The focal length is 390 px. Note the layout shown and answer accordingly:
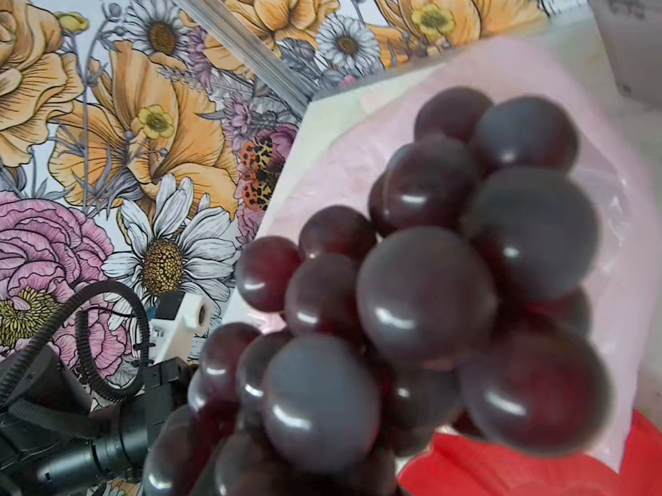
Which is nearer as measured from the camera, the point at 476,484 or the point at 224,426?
the point at 224,426

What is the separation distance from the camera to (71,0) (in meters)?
0.57

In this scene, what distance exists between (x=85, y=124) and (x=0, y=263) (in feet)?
0.80

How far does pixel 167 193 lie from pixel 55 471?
1.648 ft

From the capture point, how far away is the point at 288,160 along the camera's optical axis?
31.51 inches

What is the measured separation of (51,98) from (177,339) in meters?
0.48

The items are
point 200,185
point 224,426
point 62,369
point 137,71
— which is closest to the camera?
point 224,426

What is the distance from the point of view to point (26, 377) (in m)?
0.26

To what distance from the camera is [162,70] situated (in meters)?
0.68

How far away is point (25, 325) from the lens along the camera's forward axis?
22.65 inches

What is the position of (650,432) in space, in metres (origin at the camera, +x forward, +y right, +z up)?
(0.264, 0.199, -0.108)

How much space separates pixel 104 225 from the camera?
63.8 cm

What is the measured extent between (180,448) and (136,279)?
67.6cm

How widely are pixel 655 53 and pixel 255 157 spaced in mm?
658

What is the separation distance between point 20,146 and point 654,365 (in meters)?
0.79

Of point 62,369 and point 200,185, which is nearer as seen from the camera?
point 62,369

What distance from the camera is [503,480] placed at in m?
0.34

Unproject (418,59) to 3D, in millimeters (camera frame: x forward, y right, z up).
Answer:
(672, 146, 303)

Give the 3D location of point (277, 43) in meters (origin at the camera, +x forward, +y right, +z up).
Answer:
(0.767, -0.112, 0.388)

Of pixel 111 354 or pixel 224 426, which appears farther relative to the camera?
pixel 111 354

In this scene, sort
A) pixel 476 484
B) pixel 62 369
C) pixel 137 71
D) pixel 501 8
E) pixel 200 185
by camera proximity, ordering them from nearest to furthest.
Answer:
pixel 62 369
pixel 476 484
pixel 501 8
pixel 137 71
pixel 200 185

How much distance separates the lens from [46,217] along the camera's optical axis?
57.9 cm

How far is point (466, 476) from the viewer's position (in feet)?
1.14
